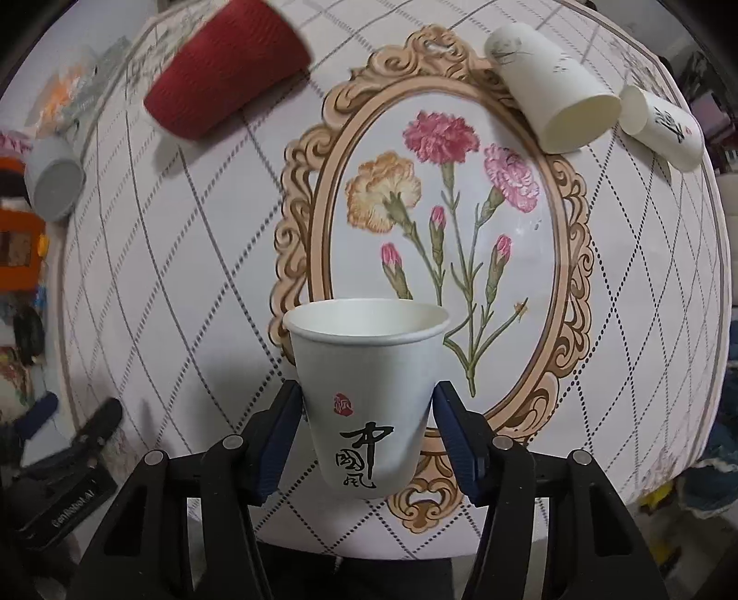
In terms of depth, which comes first from the camera: the point at (390, 354) or the point at (247, 218)? Answer: The point at (390, 354) is the nearer one.
What's the depth of the point at (279, 297) in this frame? In centimeters, please. Roughly is fine. Answer: That's 17 cm.
What is the depth value of the point at (532, 267)? In centimeters, please. Roughly is fine. Answer: Maybe 16 cm.
